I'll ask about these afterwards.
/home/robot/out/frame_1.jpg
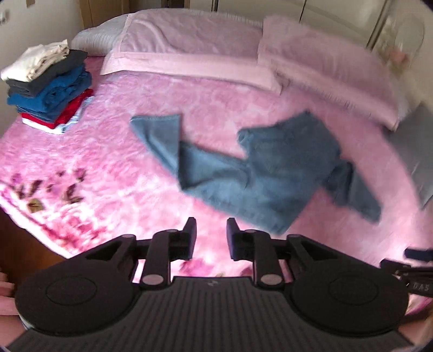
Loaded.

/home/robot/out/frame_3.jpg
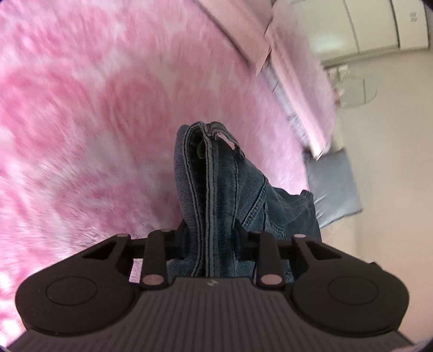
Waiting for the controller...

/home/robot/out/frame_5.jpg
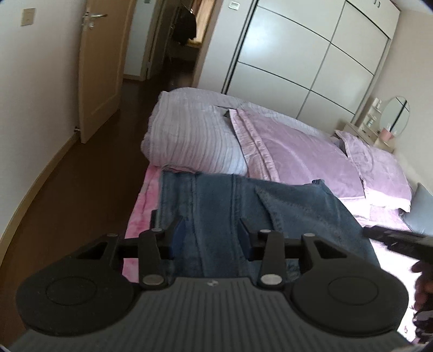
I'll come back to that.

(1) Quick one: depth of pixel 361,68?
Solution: Roughly 169 centimetres.
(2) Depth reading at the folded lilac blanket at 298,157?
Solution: About 65 centimetres from the camera.
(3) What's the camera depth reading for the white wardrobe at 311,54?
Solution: About 165 centimetres.
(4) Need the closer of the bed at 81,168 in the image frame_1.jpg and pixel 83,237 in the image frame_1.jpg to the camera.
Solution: That would be pixel 83,237 in the image frame_1.jpg.
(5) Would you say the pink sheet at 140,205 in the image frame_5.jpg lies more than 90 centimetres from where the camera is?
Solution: No
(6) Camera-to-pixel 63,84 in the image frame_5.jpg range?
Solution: Maybe 103 centimetres.
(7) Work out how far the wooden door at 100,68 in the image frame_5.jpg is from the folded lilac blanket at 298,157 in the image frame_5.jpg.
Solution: Close to 166 centimetres.
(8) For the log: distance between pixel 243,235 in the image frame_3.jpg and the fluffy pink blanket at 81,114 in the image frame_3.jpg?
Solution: I'd say 17 centimetres.
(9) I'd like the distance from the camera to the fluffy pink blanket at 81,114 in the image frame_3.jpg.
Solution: 15 centimetres from the camera.
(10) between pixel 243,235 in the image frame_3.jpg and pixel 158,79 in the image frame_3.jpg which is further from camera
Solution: My answer is pixel 158,79 in the image frame_3.jpg.
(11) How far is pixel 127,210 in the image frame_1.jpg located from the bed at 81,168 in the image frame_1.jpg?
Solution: Around 20 centimetres, point to point.
